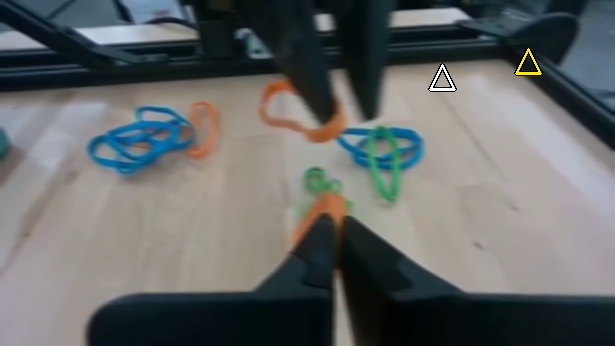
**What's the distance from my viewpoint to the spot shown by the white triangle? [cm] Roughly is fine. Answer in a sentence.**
The distance from the camera to the spot shown by the white triangle is 38 cm.

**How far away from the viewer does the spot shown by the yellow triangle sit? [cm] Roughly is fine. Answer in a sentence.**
The range from the camera to the spot shown by the yellow triangle is 37 cm.

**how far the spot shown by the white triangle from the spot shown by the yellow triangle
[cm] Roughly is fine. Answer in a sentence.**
The distance of the spot shown by the white triangle from the spot shown by the yellow triangle is about 10 cm.

